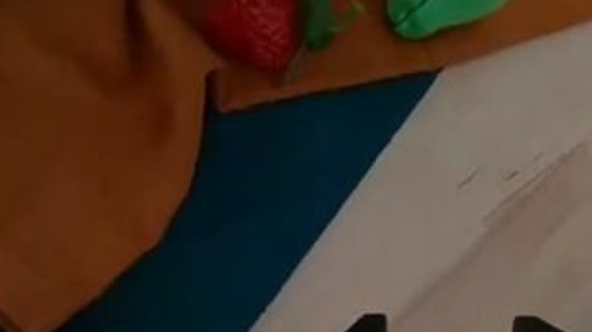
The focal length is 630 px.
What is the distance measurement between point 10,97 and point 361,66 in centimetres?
11.9

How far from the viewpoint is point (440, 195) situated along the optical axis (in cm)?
24.3

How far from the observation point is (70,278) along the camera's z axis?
190 mm

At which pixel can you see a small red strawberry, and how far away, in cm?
(257,20), 21.6 cm

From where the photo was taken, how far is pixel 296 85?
0.237 m

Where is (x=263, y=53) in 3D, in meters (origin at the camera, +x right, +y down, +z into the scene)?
(-0.010, -0.037, 0.220)

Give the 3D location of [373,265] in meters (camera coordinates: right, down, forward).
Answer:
(0.028, 0.036, 0.226)

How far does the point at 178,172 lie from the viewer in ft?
0.670

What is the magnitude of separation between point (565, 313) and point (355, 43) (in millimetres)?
138

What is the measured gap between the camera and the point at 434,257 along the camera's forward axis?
0.233 m

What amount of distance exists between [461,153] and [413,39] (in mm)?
50

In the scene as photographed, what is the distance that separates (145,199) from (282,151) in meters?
0.052

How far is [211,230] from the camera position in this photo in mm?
213

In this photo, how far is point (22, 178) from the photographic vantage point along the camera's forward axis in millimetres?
197

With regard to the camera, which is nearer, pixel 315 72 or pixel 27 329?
pixel 27 329

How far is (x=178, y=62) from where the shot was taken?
0.207 m

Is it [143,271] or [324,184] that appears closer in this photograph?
[143,271]
